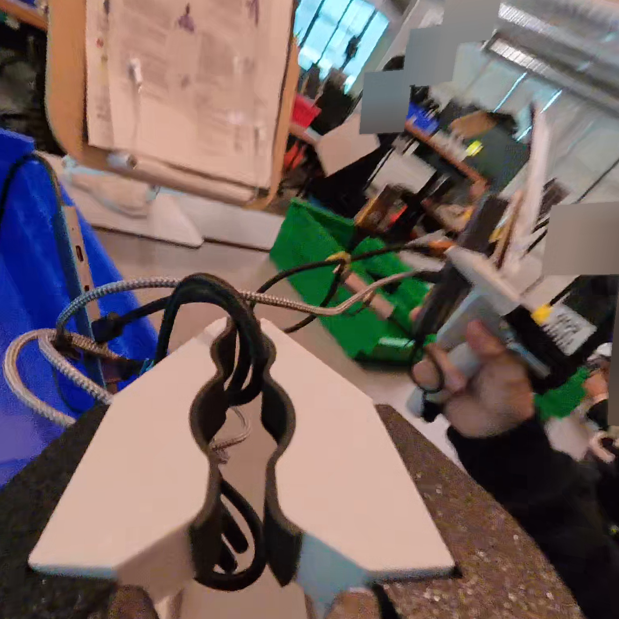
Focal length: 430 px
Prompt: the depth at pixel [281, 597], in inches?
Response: 10.4 in

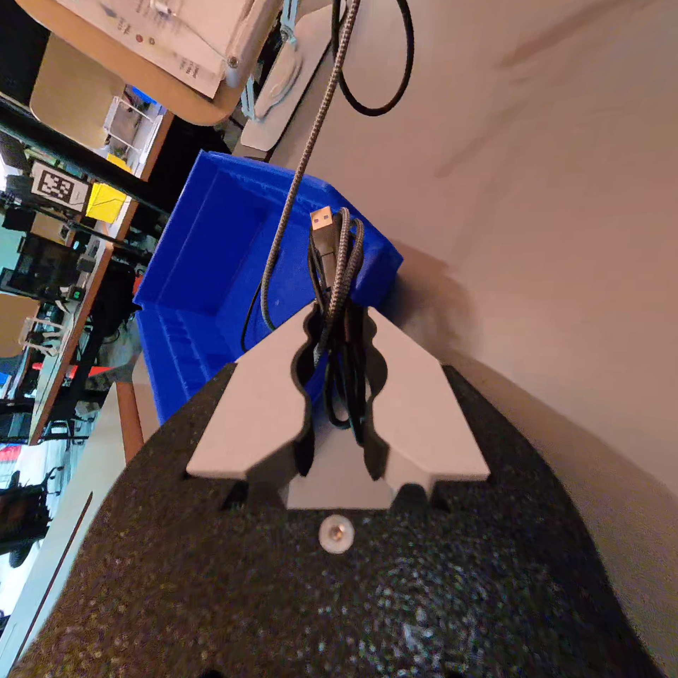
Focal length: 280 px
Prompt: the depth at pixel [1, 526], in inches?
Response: 89.7 in

